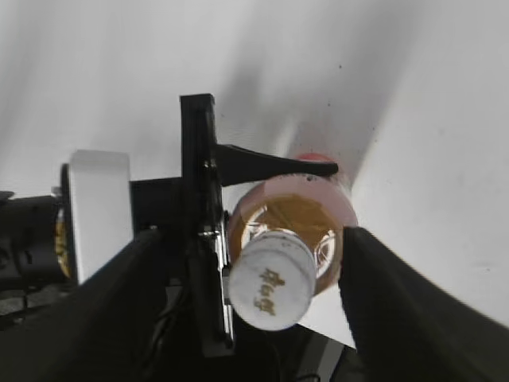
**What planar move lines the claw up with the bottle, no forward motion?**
For the TCP to aim directly at the bottle, the required in-plane correction is 1.4 cm right and 0.0 cm down.

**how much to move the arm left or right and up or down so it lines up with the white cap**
To face the white cap head-on, the hand should translate 0.6 cm right and 0.4 cm down.

